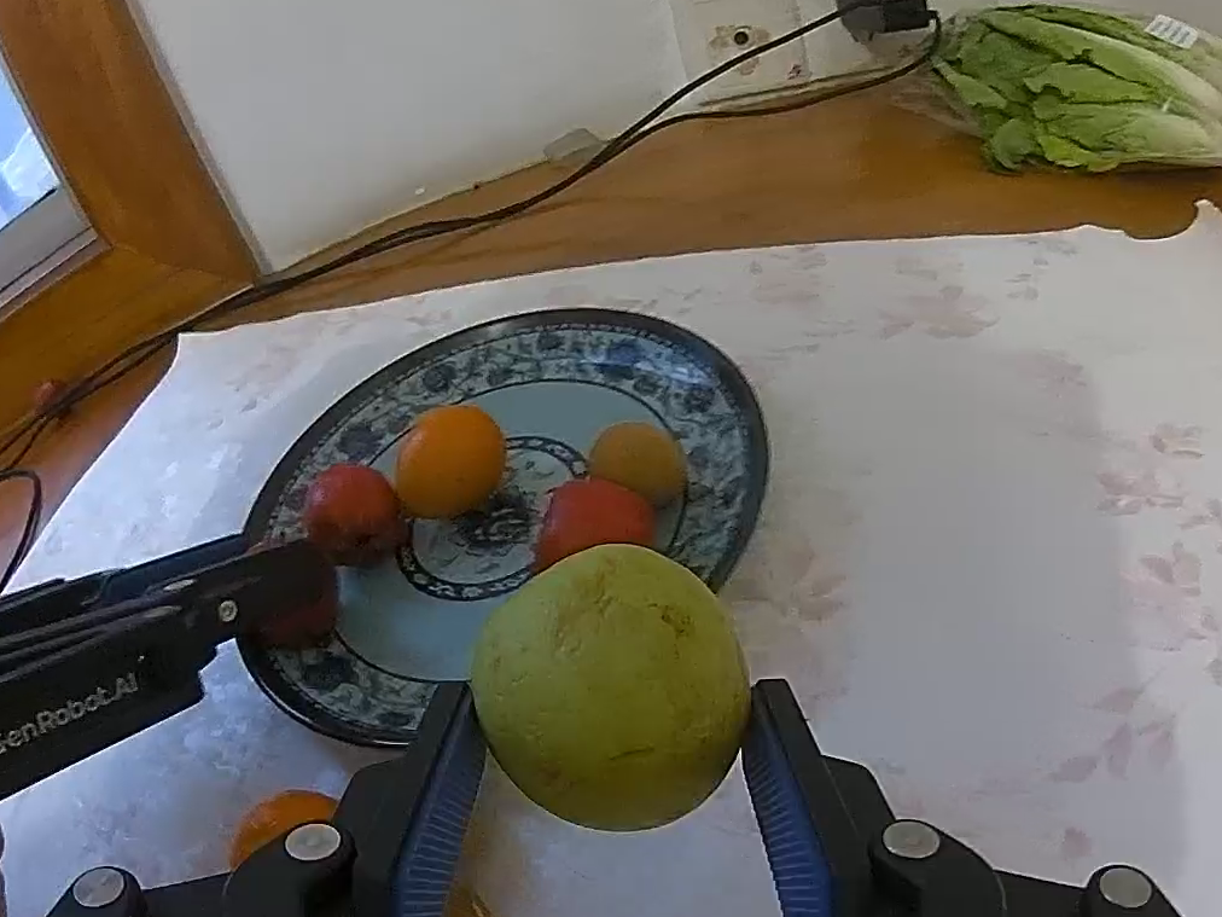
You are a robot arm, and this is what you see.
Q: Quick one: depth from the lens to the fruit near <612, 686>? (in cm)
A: Approx. 9.9 cm
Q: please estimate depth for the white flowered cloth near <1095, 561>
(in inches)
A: Approx. 6.6 in
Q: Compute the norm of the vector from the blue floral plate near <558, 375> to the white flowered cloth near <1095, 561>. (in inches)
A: Approx. 7.5 in
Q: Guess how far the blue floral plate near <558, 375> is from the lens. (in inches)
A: Approx. 10.7 in
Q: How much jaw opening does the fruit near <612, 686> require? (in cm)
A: Approx. 4.0 cm
